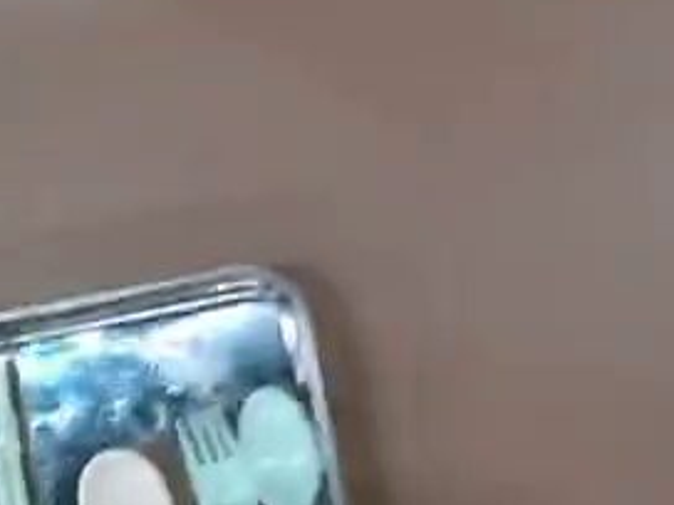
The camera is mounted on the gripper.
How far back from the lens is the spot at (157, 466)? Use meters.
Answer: 0.426m
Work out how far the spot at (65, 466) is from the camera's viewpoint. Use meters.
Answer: 0.437m
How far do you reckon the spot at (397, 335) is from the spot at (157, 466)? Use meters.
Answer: 0.116m
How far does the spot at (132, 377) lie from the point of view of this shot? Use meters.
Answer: 0.432m
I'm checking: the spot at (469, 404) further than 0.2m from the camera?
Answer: yes
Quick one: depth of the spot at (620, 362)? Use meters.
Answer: 0.394m
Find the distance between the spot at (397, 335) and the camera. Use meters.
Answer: 0.413m
